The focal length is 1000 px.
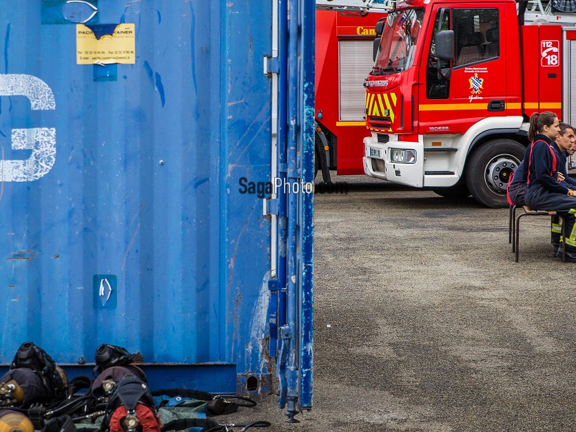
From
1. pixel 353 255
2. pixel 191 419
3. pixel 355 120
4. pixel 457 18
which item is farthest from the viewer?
pixel 355 120

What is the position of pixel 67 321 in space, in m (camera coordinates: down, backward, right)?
(0.55, -5.26, -1.16)

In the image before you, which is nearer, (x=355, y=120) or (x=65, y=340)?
(x=65, y=340)

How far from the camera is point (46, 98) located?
5147mm

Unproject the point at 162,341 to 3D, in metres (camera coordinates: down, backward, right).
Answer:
(0.67, -5.31, -0.66)

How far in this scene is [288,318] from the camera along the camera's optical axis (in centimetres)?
490

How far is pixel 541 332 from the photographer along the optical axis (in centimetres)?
704

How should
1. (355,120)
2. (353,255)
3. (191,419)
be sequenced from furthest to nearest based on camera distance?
(355,120), (353,255), (191,419)

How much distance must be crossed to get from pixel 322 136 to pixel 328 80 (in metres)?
0.90

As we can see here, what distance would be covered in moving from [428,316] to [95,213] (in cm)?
319

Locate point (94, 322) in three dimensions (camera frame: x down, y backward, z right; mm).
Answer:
(562, -5269, -1018)

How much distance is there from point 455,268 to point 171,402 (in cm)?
485

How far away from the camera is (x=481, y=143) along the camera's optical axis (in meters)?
13.8

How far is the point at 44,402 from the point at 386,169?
959cm

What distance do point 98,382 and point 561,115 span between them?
10.6 meters

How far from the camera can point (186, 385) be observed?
17.6ft

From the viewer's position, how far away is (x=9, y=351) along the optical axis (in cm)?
526

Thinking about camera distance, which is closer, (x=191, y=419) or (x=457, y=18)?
(x=191, y=419)

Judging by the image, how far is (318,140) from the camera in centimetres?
1577

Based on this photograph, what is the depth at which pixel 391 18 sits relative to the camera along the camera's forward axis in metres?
14.4

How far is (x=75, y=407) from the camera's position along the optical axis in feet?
15.9

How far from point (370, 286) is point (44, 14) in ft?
14.5

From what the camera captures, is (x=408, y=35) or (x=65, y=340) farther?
(x=408, y=35)
